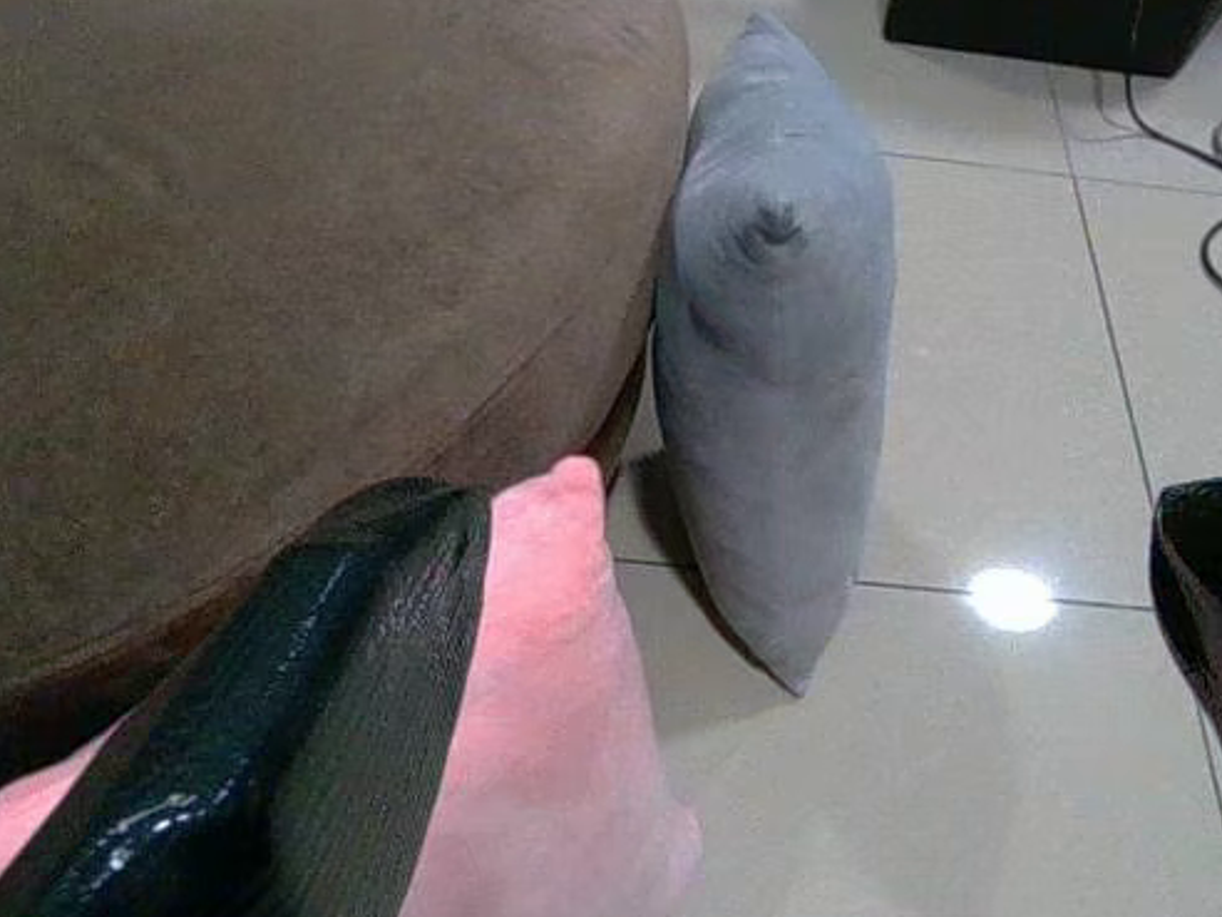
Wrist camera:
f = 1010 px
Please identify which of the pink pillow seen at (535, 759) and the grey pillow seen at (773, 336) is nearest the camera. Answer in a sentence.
Between the pink pillow seen at (535, 759) and the grey pillow seen at (773, 336), the lens is nearest to the pink pillow.
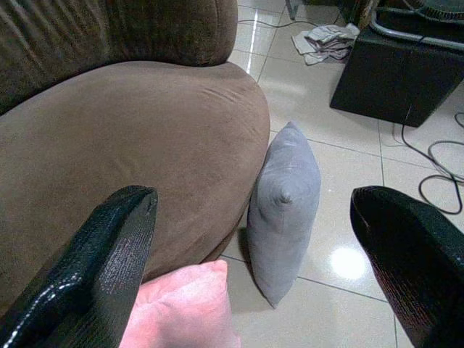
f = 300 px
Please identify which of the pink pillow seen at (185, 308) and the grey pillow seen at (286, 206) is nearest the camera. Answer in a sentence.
Between the pink pillow seen at (185, 308) and the grey pillow seen at (286, 206), the lens is nearest to the pink pillow.
